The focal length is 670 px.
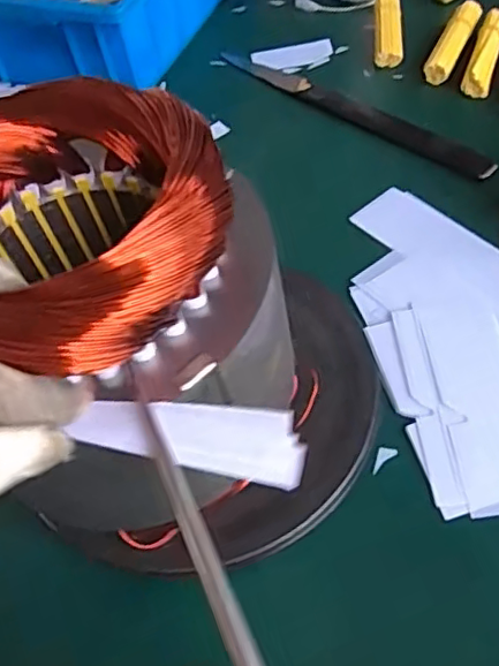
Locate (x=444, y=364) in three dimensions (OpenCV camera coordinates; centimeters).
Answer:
(10.9, 1.8, 36.6)

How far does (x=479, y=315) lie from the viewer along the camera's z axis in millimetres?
385

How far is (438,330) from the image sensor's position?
0.38 metres

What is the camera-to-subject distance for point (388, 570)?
31.4 centimetres

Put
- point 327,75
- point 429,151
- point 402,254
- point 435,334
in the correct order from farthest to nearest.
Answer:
point 327,75 > point 429,151 > point 402,254 > point 435,334

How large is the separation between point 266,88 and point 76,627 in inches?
16.92

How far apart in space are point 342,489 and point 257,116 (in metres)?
0.33

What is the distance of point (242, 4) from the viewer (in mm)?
660

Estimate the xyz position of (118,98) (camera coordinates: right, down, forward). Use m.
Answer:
(-0.050, -0.091, 0.263)

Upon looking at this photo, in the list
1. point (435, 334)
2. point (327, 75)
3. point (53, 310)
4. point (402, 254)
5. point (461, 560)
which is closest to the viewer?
point (53, 310)

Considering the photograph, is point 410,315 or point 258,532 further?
point 410,315

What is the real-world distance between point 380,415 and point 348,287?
9.4 centimetres

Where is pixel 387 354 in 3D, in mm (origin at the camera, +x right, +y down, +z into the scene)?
(79, 12, 376)

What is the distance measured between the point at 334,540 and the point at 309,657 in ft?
0.17

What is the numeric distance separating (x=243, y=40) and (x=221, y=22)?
42mm

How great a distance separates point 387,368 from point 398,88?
28.3 cm

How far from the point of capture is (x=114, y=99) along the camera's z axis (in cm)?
26.3

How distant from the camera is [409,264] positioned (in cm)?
41.8

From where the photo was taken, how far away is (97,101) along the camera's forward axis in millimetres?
266

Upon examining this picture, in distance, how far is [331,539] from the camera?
0.33 metres

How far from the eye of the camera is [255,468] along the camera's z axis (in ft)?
0.69

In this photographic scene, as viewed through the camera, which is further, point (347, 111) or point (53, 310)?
point (347, 111)

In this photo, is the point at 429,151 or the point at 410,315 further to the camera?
the point at 429,151
